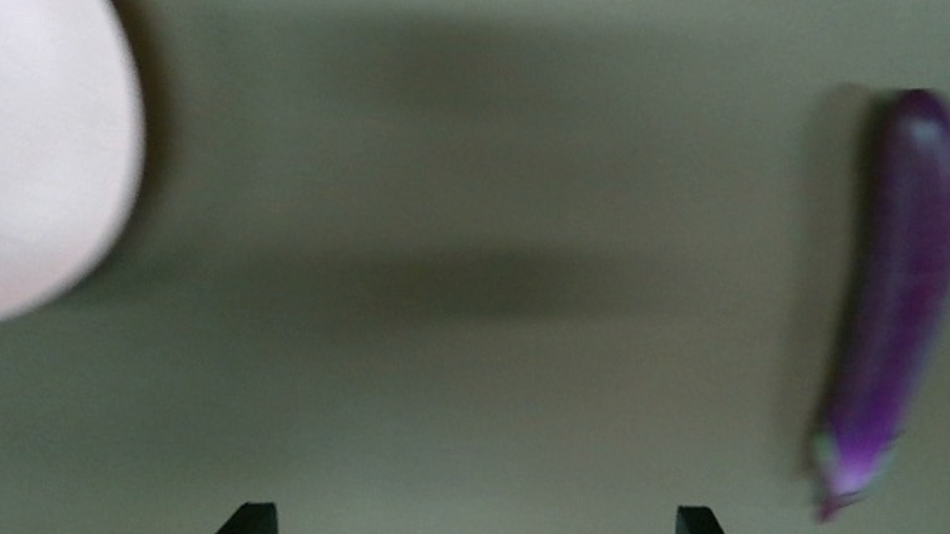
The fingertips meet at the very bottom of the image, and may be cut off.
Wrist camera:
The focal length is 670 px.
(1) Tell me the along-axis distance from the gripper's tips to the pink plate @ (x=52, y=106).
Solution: Approximately 10 cm.
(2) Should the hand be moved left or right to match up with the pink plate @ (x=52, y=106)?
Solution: Left!
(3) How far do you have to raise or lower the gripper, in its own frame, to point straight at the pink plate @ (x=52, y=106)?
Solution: 11 cm up.
